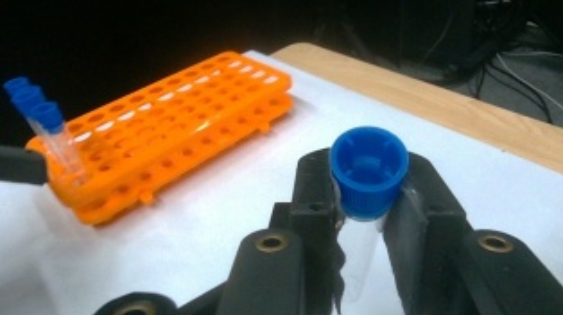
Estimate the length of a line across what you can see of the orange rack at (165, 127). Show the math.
Real size ~ 23.8 cm
Edges: (52, 188), (290, 79)
Size in the image = sqrt((290 - 52)**2 + (188 - 79)**2) = 262 px
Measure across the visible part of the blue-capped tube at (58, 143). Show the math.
Real size ~ 6.6 cm
Edges: (40, 102), (75, 179)
Size in the image = sqrt((75 - 40)**2 + (179 - 102)**2) = 85 px
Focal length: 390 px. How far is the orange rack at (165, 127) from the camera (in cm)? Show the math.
Distance = focal length * real size / size in the image = 390 * 23.8 / 262 = 35.4 cm
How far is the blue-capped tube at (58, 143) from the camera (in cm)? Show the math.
Distance = focal length * real size / size in the image = 390 * 6.6 / 85 = 30.3 cm
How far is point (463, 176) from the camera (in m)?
0.345
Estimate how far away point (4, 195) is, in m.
0.386
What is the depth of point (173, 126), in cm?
36.7
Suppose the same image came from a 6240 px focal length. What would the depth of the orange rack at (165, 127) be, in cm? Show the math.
Distance = focal length * real size / size in the image = 6240 * 23.8 / 262 = 566.8 cm
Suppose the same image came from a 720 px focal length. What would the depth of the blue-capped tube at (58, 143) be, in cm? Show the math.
Distance = focal length * real size / size in the image = 720 * 6.6 / 85 = 55.9 cm
